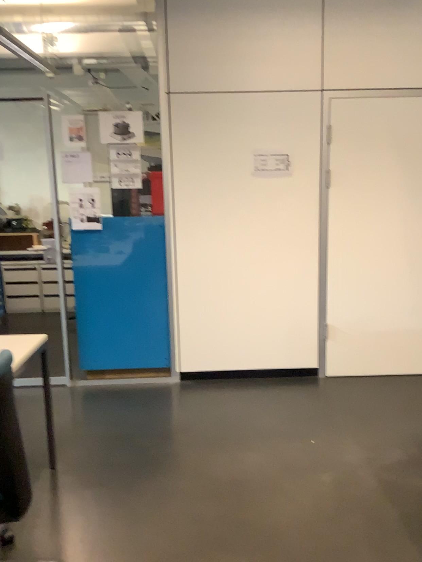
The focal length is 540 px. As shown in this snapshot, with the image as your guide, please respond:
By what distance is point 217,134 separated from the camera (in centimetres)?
380

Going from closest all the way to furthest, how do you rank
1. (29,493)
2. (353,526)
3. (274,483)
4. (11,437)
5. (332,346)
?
(11,437) < (29,493) < (353,526) < (274,483) < (332,346)

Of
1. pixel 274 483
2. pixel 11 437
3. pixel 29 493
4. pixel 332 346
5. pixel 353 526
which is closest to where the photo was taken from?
pixel 11 437

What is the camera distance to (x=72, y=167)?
3831 millimetres

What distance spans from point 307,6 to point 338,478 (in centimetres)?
299

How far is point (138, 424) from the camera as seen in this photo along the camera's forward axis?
336cm

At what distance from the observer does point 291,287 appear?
4.01 meters

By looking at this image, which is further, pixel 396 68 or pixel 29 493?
pixel 396 68

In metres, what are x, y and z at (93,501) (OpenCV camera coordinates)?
(-0.55, 1.03, 2.55)

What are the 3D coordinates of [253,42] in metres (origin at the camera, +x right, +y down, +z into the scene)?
(0.29, -1.62, 3.69)

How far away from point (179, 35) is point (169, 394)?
2471mm

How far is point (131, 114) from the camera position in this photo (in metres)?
3.83

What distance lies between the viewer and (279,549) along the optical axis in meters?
2.19

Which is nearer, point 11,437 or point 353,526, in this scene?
point 11,437

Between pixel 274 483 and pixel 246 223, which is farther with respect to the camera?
pixel 246 223

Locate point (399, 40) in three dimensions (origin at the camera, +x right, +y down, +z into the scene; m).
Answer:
(1.29, -1.65, 3.69)

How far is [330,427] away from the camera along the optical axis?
325cm

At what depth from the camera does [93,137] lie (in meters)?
3.81

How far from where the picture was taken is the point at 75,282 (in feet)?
13.2

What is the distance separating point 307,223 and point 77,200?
5.43 ft

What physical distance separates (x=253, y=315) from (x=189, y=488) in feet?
5.41

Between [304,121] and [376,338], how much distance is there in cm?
169

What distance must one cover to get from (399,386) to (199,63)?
267cm
